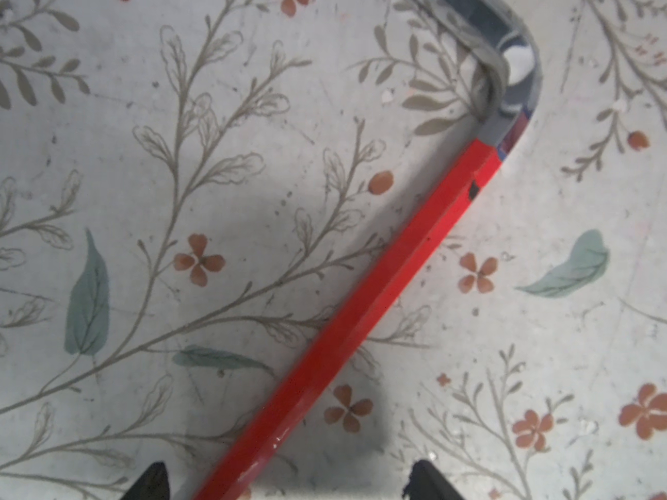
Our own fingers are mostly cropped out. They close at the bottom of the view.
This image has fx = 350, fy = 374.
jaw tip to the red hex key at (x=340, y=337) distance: 4 centimeters
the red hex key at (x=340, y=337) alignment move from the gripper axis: right by 2 centimeters, up by 3 centimeters
